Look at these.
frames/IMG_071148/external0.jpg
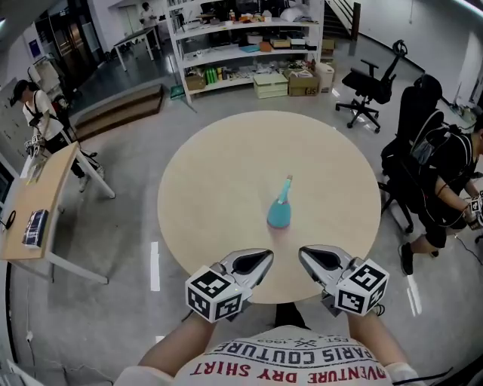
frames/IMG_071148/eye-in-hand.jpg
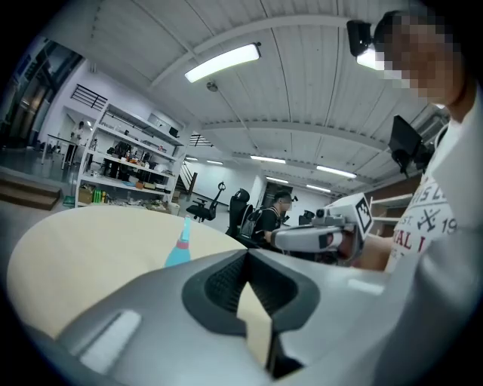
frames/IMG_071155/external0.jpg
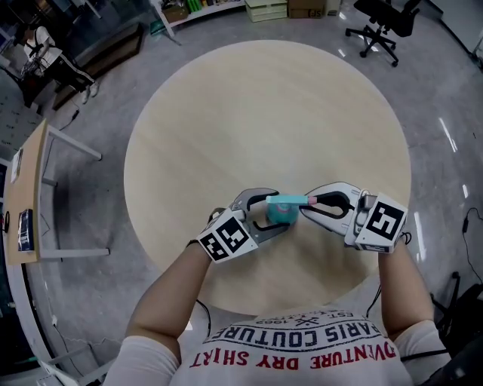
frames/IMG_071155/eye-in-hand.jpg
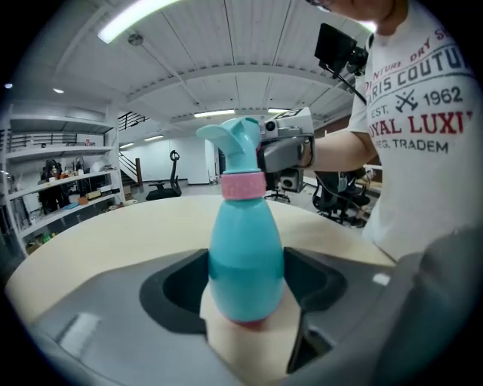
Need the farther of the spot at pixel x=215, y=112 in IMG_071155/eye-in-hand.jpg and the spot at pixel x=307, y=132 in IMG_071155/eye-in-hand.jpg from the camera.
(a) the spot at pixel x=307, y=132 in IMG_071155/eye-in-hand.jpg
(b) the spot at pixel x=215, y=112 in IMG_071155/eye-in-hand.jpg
b
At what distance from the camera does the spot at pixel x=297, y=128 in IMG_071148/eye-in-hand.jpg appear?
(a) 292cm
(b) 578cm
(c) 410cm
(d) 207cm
d
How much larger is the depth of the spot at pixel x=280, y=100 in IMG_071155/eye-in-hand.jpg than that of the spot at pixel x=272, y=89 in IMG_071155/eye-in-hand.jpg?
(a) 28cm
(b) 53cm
b
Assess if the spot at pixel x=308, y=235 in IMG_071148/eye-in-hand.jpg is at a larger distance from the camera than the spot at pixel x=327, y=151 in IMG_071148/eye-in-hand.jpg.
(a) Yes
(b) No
b
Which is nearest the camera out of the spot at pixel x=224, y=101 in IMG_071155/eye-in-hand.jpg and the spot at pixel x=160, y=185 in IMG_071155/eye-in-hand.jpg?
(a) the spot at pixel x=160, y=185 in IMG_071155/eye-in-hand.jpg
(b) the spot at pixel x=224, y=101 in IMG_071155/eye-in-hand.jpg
a
